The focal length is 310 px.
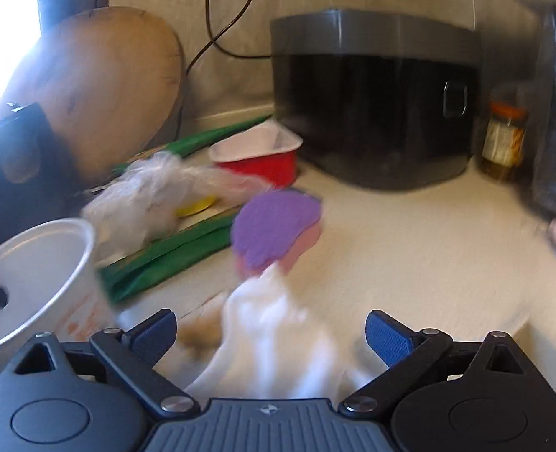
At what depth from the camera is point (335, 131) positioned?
374 mm

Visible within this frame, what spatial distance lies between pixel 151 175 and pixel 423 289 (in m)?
0.267

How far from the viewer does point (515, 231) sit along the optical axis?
0.931 ft

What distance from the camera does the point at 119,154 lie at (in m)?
0.427

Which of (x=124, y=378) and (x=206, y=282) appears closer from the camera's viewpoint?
(x=124, y=378)

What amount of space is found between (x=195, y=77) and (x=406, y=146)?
42.4 cm

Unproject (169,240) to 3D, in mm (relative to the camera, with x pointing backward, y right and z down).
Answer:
(-287, -105, 13)

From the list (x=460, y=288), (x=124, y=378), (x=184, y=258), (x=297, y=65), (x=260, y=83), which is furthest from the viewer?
(x=260, y=83)

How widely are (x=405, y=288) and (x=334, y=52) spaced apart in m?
0.266

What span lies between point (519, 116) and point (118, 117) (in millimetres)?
600

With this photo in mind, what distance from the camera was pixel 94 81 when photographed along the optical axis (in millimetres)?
394

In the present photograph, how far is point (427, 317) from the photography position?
0.207m

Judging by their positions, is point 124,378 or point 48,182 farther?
point 48,182

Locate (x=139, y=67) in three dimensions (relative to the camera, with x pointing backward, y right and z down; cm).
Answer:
(-40.2, -21.1, -24.8)

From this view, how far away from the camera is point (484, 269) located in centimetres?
24.0

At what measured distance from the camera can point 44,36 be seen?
0.358 m

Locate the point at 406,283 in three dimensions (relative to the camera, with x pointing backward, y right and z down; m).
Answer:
(-0.240, 0.107, 0.047)

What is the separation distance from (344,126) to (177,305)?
275 millimetres

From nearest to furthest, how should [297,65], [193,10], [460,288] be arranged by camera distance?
[460,288]
[297,65]
[193,10]

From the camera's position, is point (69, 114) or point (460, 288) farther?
point (69, 114)

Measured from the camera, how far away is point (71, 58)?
378 mm

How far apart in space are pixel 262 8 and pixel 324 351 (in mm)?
632

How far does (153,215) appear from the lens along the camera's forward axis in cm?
28.9
